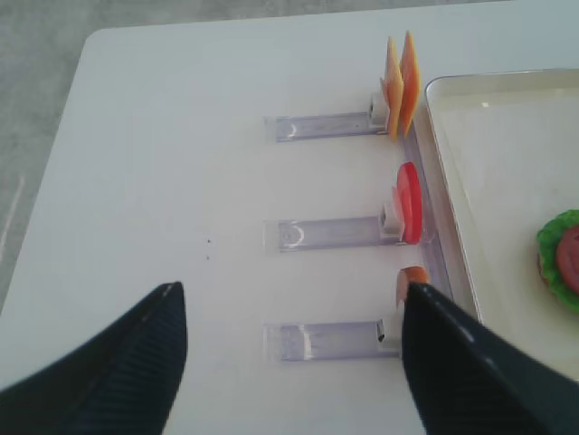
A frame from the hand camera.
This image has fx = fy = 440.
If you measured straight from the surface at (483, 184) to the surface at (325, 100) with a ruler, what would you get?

Somewhere around 21.7 cm.

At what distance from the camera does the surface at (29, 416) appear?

6.2 cm from the camera.

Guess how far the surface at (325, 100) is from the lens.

57.4 cm.

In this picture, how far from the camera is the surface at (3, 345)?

44.4 cm.

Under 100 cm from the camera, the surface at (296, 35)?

Yes.

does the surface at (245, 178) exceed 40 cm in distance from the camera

Yes.

